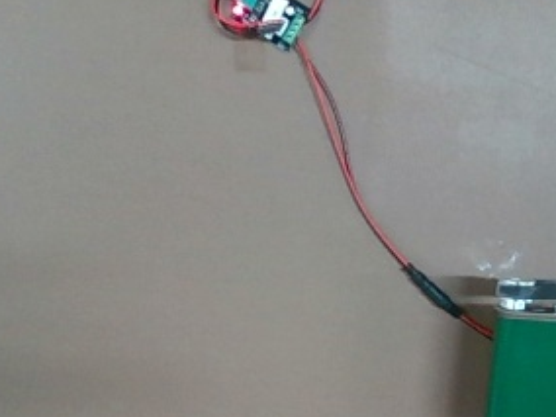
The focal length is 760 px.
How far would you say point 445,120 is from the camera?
58.9 centimetres

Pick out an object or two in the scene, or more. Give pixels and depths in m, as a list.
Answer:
- small circuit board (263, 10): 0.566 m

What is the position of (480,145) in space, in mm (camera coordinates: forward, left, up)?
(592, -156, 47)

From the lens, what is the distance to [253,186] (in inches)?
23.10

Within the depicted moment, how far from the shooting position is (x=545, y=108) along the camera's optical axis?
59.2 cm

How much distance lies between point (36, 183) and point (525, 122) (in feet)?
1.23

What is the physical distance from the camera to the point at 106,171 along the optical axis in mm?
581

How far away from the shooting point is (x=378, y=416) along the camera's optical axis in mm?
605

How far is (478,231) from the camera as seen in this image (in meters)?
0.60

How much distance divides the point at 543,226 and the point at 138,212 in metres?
0.32

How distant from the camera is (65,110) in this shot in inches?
22.71

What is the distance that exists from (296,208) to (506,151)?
0.17 m

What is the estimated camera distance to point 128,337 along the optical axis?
0.59m

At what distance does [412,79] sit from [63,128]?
264mm

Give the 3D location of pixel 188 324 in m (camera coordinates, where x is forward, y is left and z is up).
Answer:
(0.593, 0.070, -0.091)
